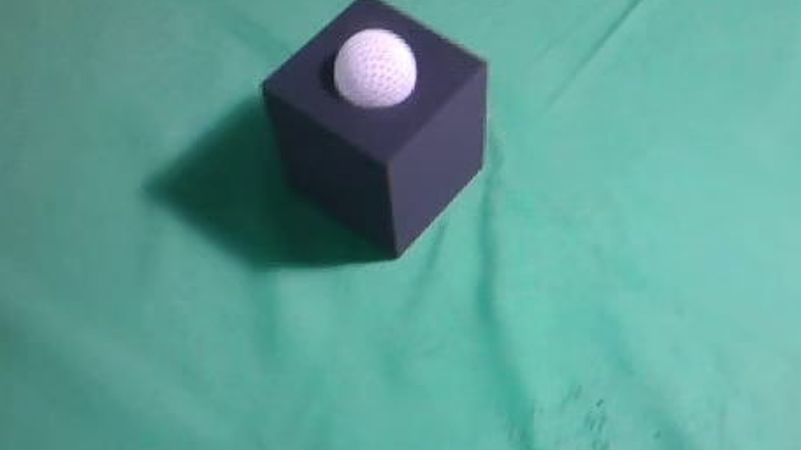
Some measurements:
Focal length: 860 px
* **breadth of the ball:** 38 millimeters
